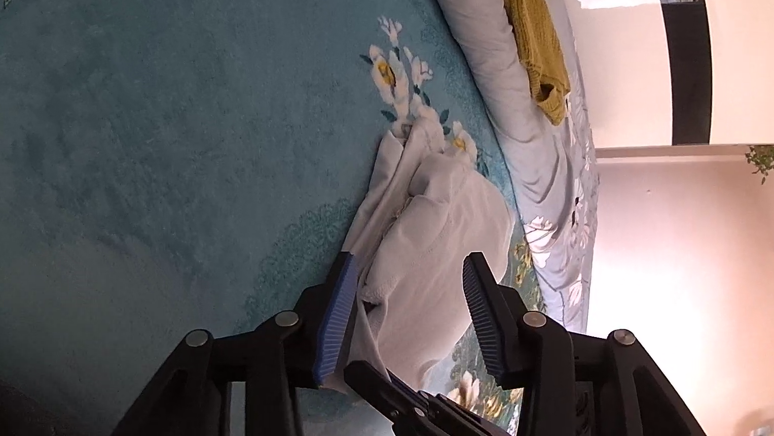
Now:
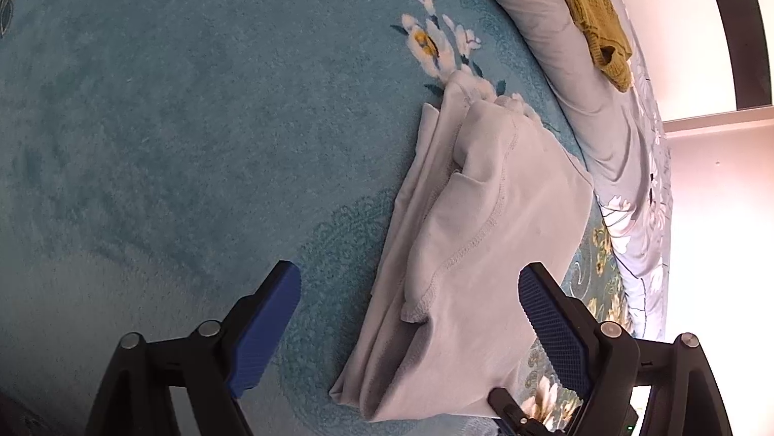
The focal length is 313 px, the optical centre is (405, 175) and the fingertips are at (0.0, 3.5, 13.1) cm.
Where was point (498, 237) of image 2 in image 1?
[446, 249]
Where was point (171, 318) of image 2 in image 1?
[166, 302]
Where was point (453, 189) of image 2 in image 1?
[418, 206]
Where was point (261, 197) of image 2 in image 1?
[245, 199]
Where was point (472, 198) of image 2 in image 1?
[432, 215]
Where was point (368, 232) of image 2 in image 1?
[327, 234]
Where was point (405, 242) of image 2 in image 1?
[365, 244]
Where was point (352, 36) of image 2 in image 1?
[327, 63]
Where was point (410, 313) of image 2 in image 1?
[368, 295]
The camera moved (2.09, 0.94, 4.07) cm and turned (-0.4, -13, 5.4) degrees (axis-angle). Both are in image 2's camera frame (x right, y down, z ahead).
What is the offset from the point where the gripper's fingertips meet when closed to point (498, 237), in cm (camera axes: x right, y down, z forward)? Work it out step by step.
Match in image 1: (446, 249)
Lens distortion: too large to triangulate
Depth by eye ≈ 20.5 cm
Right of the camera ≈ 6.3 cm
Down from the camera ≈ 4.2 cm
From the fingertips = (right, down, depth) - fingertips = (6.3, 4.2, 20.5) - (0.0, 3.5, 13.1) = (6.3, 0.7, 7.4) cm
Is that point where the fingertips would close? no
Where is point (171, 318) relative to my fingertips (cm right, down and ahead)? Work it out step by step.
Match in image 1: (166, 302)
Lens distortion: large, but it has little effect on this depth
Corrected for the turn = (166, 302) rotated by (0.4, 13, -5.4) degrees = (274, 300)
Disparity in x = 274 - 171 = 103 px
Pixels from centre = 274 - 405 = -131 px
Depth = (focal length · move right - pixels from centre · move ahead) / disparity = (313 · 2.09 - (-131) · 4.07) / 103 = (654.17 - (-533.17)) / 103 = 1187.34 / 103 = 11.5 cm
Right of the camera ≈ -12.1 cm
Down from the camera ≈ 7.3 cm
From the fingertips = (right, down, depth) - fingertips = (-12.1, 7.3, 11.5) - (0.0, 3.5, 13.1) = (-12.1, 3.8, -1.6) cm
Is that point where the fingertips would close? no
